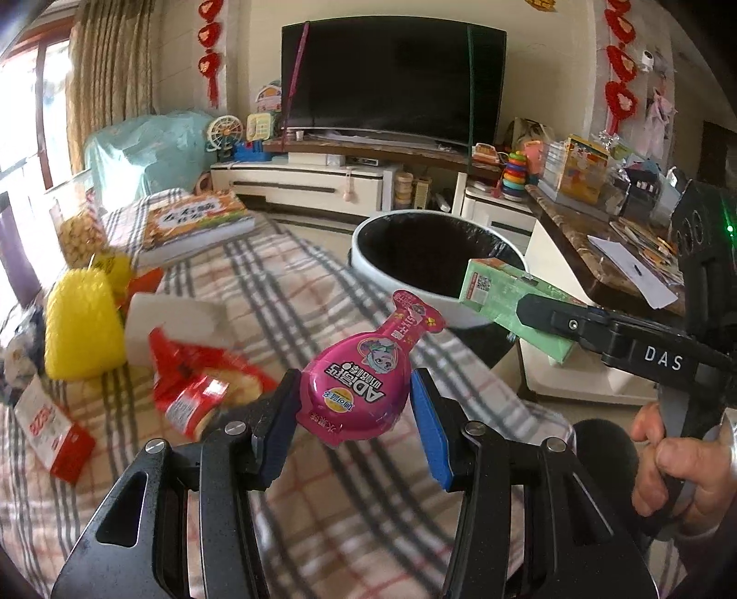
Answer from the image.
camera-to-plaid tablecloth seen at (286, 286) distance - 0.252 metres.
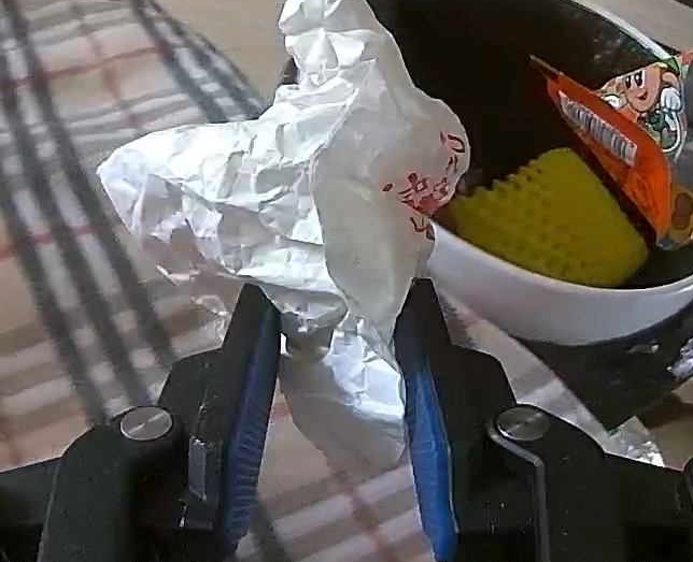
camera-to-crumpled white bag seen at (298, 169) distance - 0.099 metres.
